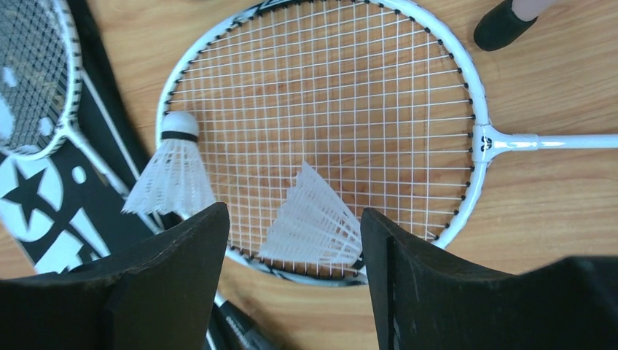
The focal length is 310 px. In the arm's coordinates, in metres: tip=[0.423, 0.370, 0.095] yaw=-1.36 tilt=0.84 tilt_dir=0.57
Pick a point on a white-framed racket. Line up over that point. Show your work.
White-framed racket: at (333, 84)
Going straight down, the gripper lands at: (310, 202)
Offset right in the picture ≈ -0.001 m
Offset up in the picture ≈ 0.071 m
Picture right, in the arm's axes = (cos(yaw), sin(yaw)) = (cos(-1.36), sin(-1.36)) = (0.209, -0.978)
Picture up, in the arm's axes = (-sin(yaw), cos(yaw)) = (0.978, 0.209)
Move = offset right * picture right + offset up * picture up = -0.001 * (0.209, -0.978) + 0.071 * (0.978, 0.209) = (0.069, 0.016) m
New position = tip + move = (0.423, 0.370) + (0.069, 0.016) = (0.492, 0.386) m
Length of the move = sqrt(0.069^2 + 0.016^2) = 0.071 m
Lined up before the move (within 0.02 m)? 0.071 >= 0.02, so no
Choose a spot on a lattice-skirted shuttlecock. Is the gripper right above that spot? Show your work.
Lattice-skirted shuttlecock: at (173, 189)
Going straight down, the gripper lands at: (310, 202)
Offset right in the picture ≈ -0.101 m
Offset up in the picture ≈ 0.001 m
Picture right, in the arm's axes = (cos(yaw), sin(yaw)) = (cos(-1.36), sin(-1.36)) = (0.209, -0.978)
Picture up, in the arm's axes = (-sin(yaw), cos(yaw)) = (0.978, 0.209)
Move = offset right * picture right + offset up * picture up = -0.101 * (0.209, -0.978) + 0.001 * (0.978, 0.209) = (-0.020, 0.099) m
New position = tip + move = (0.423, 0.370) + (-0.020, 0.099) = (0.403, 0.469) m
Length of the move = sqrt((-0.020)^2 + 0.099^2) = 0.101 m
Lined up (within 0.02 m)? 0.101 >= 0.02, so no
